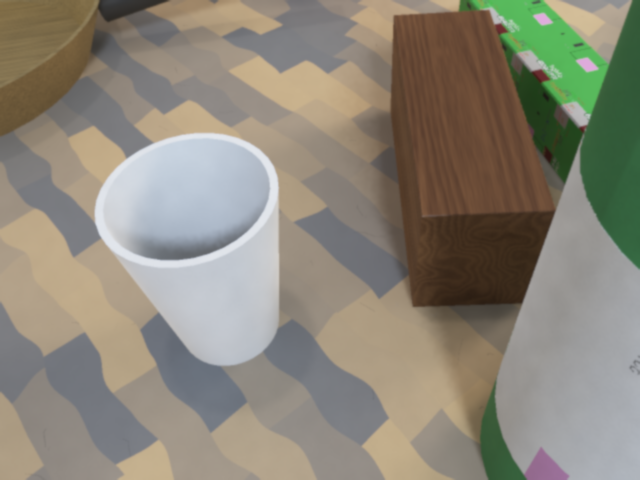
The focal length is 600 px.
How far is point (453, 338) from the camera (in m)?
0.282
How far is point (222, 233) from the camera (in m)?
0.283
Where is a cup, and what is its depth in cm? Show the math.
Location: (195, 219)
Endpoints: (145, 148), (278, 318)
Apparent size = √((278 - 145)² + (318 - 148)²) = 216 px
True size ≈ 9.6 cm
Depth = focal length · true size / apparent size = 600 · 9.6 / 216 = 26.7 cm
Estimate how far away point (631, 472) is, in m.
0.154
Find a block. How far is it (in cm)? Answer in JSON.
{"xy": [464, 163], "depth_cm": 25.9}
